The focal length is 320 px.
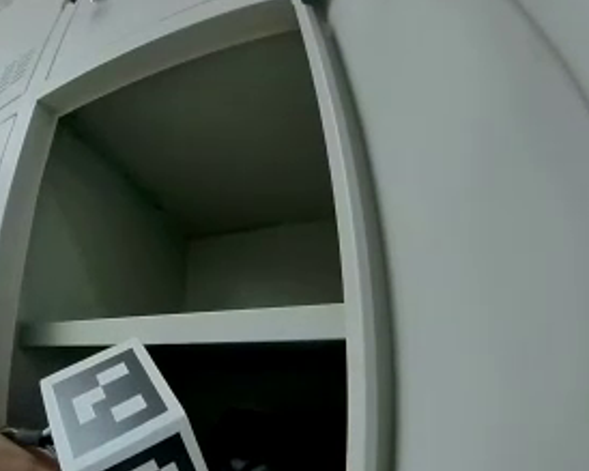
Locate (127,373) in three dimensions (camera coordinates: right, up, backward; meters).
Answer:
(-0.085, -0.071, -0.143)

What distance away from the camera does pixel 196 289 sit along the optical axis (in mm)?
568

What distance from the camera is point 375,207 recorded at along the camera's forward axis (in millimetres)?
153

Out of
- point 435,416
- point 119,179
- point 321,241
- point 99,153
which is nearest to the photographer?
point 435,416

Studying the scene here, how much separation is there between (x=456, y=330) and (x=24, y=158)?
320 mm

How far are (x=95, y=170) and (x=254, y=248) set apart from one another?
1.016ft

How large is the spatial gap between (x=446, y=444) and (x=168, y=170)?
421mm

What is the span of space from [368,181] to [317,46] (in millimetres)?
91

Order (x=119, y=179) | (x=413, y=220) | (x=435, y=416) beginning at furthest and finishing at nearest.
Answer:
(x=119, y=179), (x=413, y=220), (x=435, y=416)

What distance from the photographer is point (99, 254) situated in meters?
0.34

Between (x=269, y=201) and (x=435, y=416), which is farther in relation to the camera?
(x=269, y=201)

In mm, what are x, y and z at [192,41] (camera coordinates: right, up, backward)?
(-70, 155, -240)

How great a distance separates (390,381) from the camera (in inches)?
4.76

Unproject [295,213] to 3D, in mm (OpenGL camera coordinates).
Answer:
(2, 36, -561)

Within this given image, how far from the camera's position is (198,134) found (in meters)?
0.36

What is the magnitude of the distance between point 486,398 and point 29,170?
329mm

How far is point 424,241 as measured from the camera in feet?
0.41

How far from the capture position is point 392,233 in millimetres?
144

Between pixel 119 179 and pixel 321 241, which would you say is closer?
pixel 119 179

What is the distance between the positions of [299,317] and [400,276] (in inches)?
2.70

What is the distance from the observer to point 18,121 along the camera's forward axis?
0.24m

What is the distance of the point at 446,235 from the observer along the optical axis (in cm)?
11.8

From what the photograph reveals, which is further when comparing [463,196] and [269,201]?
[269,201]
